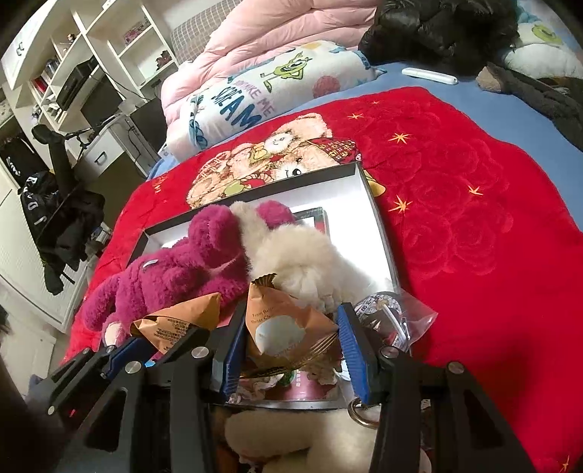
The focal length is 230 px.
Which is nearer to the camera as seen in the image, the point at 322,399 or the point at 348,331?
the point at 348,331

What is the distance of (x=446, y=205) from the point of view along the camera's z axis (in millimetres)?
180

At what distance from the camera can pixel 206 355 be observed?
0.240 ft

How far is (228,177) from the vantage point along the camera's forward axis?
370 mm

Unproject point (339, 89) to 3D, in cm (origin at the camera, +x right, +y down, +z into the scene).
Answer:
(12.0, -37.8, 50.4)

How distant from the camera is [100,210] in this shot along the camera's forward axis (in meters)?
0.941

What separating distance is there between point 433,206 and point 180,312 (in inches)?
8.61

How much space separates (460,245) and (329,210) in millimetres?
130

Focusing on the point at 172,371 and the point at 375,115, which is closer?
the point at 172,371

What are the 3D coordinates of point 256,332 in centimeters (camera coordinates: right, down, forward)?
(-1.4, 3.8, 8.8)

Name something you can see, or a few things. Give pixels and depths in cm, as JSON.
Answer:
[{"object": "red blanket", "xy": [465, 219], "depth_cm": 16.2}]

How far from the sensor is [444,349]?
114 millimetres

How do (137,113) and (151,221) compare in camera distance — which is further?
(137,113)

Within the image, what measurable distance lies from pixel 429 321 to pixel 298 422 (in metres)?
0.079

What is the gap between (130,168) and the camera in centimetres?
103.8

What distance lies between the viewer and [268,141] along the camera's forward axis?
1.349 ft

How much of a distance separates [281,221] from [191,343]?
0.132 metres

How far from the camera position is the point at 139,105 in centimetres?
92.2
